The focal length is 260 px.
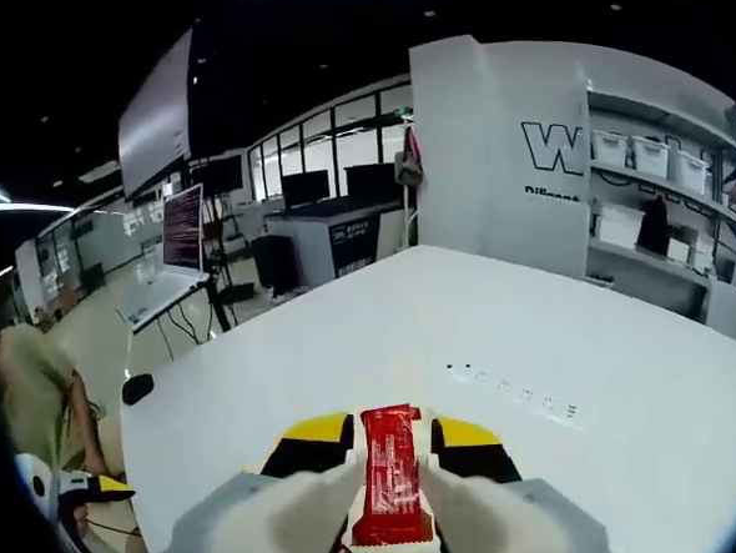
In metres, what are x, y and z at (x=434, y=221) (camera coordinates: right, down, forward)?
(0.668, -0.564, 2.575)

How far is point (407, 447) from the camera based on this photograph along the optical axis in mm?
114

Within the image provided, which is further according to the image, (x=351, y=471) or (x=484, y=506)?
(x=351, y=471)

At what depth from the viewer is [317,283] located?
8.130 ft

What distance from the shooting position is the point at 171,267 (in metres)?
0.690

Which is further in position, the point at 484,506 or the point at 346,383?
the point at 346,383

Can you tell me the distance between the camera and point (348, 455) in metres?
0.073

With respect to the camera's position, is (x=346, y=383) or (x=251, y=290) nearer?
(x=346, y=383)

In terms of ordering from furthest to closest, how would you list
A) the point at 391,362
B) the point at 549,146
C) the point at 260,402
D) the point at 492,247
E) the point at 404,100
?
1. the point at 404,100
2. the point at 549,146
3. the point at 492,247
4. the point at 391,362
5. the point at 260,402

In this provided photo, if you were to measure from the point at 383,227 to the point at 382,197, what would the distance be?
0.621 meters

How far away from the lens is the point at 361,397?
1.257 feet

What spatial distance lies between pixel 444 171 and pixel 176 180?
5.311 meters

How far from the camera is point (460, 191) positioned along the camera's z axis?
231.0cm

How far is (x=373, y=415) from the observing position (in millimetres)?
138

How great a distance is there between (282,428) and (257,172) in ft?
18.687

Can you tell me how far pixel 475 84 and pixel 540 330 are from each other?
2.427 meters

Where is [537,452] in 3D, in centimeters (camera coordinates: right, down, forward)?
(21.9, 22.9, 23.4)

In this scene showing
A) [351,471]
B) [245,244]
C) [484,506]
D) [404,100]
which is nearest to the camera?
[484,506]

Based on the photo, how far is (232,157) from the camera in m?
2.066

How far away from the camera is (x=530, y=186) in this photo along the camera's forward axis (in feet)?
6.461

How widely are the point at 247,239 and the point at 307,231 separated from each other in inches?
94.60

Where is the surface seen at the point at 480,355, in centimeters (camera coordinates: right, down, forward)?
(20.9, 14.5, 44.2)

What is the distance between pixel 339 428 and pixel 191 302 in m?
3.459
